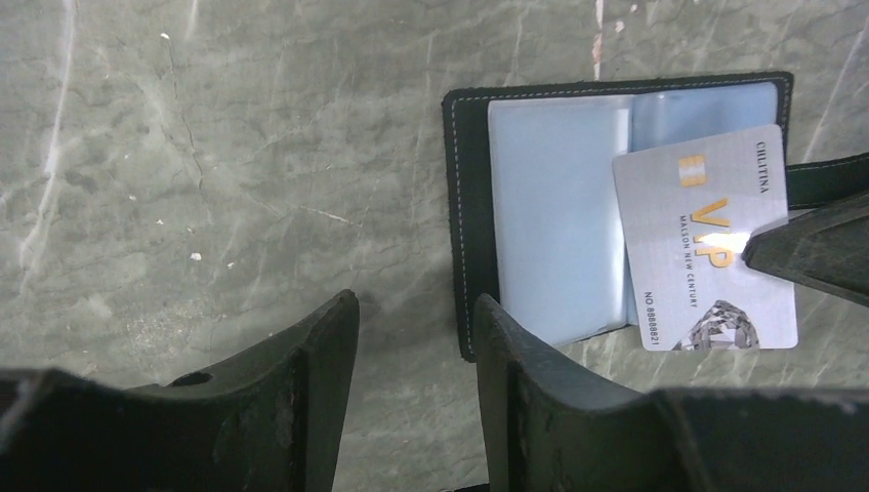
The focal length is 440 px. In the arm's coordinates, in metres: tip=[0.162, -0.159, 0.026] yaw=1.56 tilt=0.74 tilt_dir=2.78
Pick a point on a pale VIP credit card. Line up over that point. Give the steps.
Pale VIP credit card: at (698, 187)
Where the gripper would land: (401, 284)
Offset right in the image ≈ 0.110 m
Offset up in the image ≈ 0.037 m
Image right, in the arm's axes = (cos(yaw), sin(yaw)) = (cos(1.56), sin(1.56)) = (0.011, 1.000)
Image up, in the arm's axes = (-sin(yaw), cos(yaw)) = (-1.000, 0.011)
Move = offset right × image right + offset up × image up = 0.110 × (0.011, 1.000) + 0.037 × (-1.000, 0.011) = (-0.036, 0.110) m
New position = tip + move = (0.162, -0.159) + (-0.036, 0.110) = (0.126, -0.049) m
Distance to move = √((-0.036)² + 0.110²) = 0.116 m
Lined up before moving (within 0.02 m)? 0.116 ≥ 0.02, so no
